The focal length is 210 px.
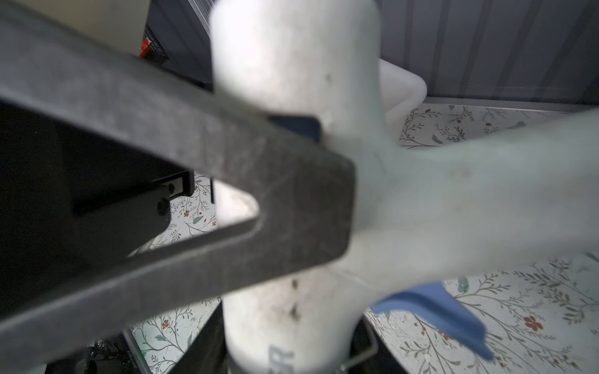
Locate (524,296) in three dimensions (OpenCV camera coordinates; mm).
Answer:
(292, 132, 261)

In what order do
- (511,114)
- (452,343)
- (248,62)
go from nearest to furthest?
(248,62) < (452,343) < (511,114)

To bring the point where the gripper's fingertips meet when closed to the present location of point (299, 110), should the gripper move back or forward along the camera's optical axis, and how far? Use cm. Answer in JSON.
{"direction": "back", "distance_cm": 4.8}

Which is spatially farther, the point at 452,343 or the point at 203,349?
the point at 452,343

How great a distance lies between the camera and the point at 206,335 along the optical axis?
68 mm

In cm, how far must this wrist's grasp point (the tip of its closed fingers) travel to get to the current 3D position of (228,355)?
3.4

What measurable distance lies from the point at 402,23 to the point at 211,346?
1.859 feet

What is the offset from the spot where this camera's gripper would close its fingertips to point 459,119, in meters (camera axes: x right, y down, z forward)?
(0.334, -0.169, 0.319)

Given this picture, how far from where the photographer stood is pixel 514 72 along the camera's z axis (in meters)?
0.392

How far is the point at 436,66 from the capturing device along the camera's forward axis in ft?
1.491

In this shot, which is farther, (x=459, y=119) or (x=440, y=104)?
(x=440, y=104)

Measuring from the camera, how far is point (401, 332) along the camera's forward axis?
287 millimetres

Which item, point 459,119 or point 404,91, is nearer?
point 404,91

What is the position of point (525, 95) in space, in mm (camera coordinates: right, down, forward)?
(454, -158, 403)

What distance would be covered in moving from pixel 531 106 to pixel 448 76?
0.485ft

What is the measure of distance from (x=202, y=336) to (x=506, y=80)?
24.00 inches

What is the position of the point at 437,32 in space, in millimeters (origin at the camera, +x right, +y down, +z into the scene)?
(289, -275, 410)

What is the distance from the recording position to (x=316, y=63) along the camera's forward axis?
46mm

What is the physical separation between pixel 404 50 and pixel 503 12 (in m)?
0.156

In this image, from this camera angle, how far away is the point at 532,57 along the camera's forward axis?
365mm

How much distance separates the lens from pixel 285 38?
0.044 metres

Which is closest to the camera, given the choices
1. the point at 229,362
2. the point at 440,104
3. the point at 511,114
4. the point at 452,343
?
the point at 229,362

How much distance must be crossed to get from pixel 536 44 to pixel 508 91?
0.079 meters

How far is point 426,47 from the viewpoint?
0.438 meters

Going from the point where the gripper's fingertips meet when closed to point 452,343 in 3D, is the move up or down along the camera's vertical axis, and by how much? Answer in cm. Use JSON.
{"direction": "down", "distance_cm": 13.7}

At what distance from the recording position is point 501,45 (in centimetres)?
37.4
